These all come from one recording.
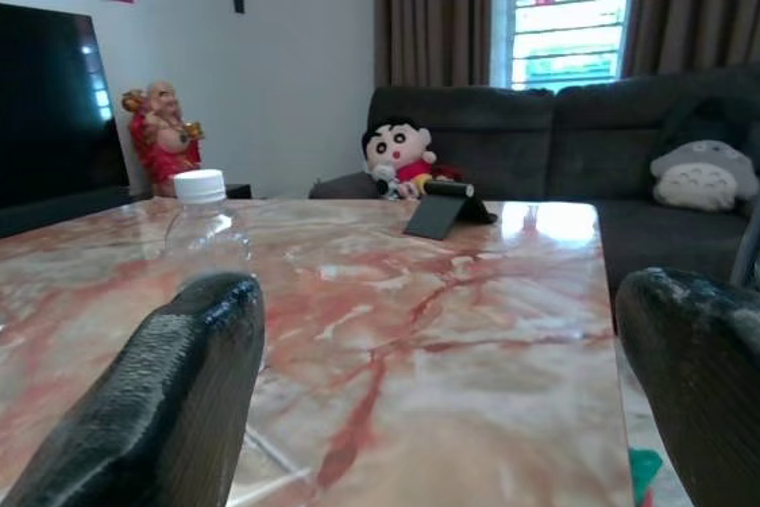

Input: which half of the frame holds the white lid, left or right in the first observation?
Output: left
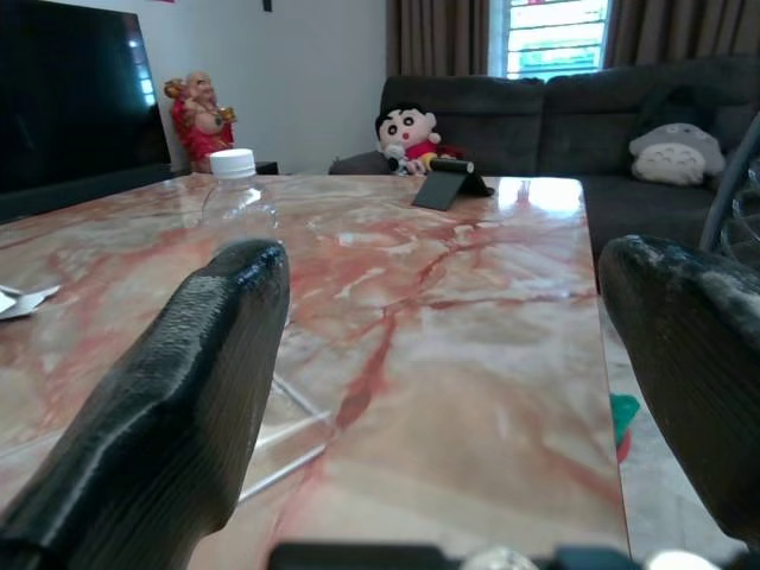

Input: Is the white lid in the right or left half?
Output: left
